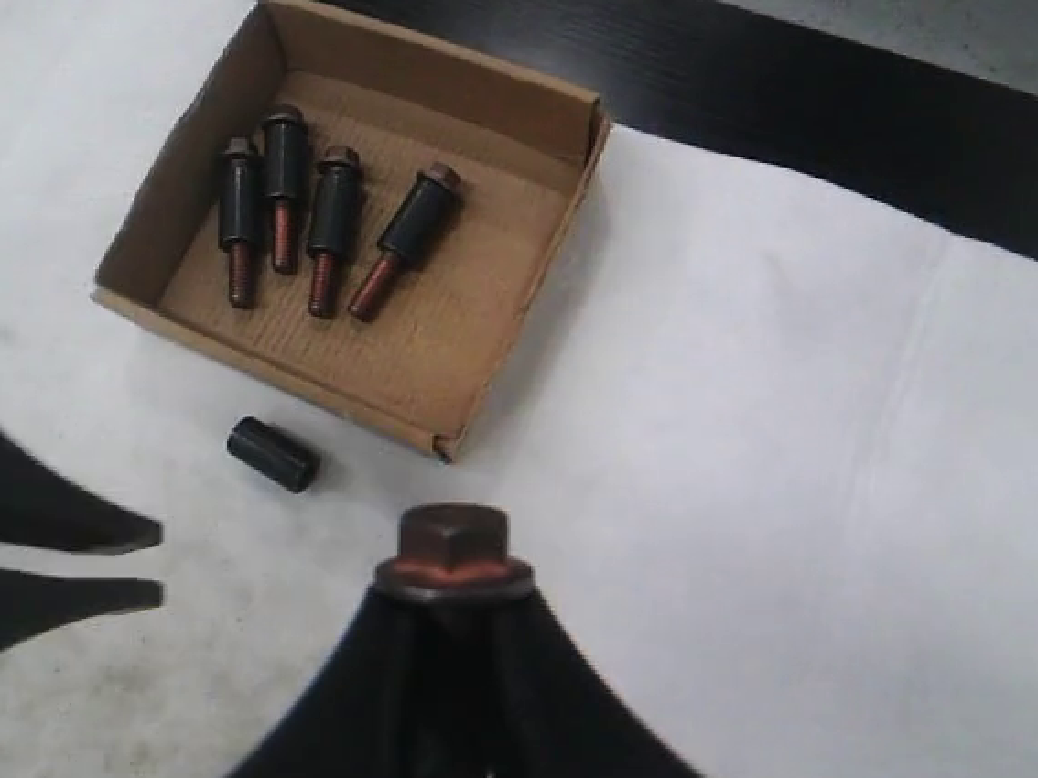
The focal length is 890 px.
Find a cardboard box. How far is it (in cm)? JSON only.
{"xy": [270, 365], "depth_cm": 33.9}
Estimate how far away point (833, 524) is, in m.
0.337
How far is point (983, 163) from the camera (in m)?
0.364
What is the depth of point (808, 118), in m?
0.380
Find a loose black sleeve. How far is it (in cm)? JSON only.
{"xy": [270, 454], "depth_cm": 35.2}
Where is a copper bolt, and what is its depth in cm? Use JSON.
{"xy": [453, 551], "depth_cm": 10.6}
